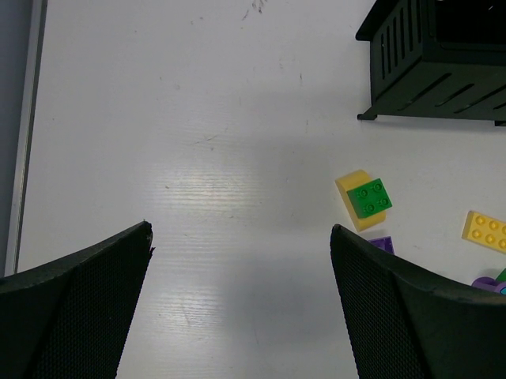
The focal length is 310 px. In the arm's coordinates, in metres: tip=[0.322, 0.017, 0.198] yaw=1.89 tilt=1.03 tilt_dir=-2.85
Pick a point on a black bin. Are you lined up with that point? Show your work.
Black bin: pixel (438, 50)
Where the gripper would land if it went straight down: (240, 234)
Gap right in the image ≈ 0.148 m
Gap up in the image ≈ 0.139 m
Image right, in the arm's axes = (cos(yaw), sin(yaw)) = (cos(1.89), sin(1.89)) = (-0.314, 0.949)
Image up, in the arm's axes = (-sin(yaw), cos(yaw)) = (-0.949, -0.314)
Move = gap right · image right + gap up · image up = 0.148 · (-0.314, 0.949) + 0.139 · (-0.949, -0.314) = (-0.178, 0.097) m
Goal = tip + move = (0.322, 0.017) + (-0.178, 0.097) = (0.144, 0.114) m
Length of the move = √((-0.178)² + 0.097²) = 0.203 m
Lined up (within 0.02 m)? 0.203 ≥ 0.02, so no
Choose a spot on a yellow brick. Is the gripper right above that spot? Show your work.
Yellow brick: pixel (484, 230)
Where the gripper would land if it went straight down: (240, 234)
Gap right in the image ≈ 0.273 m
Gap up in the image ≈ 0.008 m
Image right, in the arm's axes = (cos(yaw), sin(yaw)) = (cos(1.89), sin(1.89)) = (-0.314, 0.949)
Image up, in the arm's axes = (-sin(yaw), cos(yaw)) = (-0.949, -0.314)
Move = gap right · image right + gap up · image up = 0.273 · (-0.314, 0.949) + 0.008 · (-0.949, -0.314) = (-0.093, 0.257) m
Goal = tip + move = (0.322, 0.017) + (-0.093, 0.257) = (0.229, 0.274) m
Length of the move = √((-0.093)² + 0.257²) = 0.273 m
Lined up (within 0.02 m)? 0.273 ≥ 0.02, so no
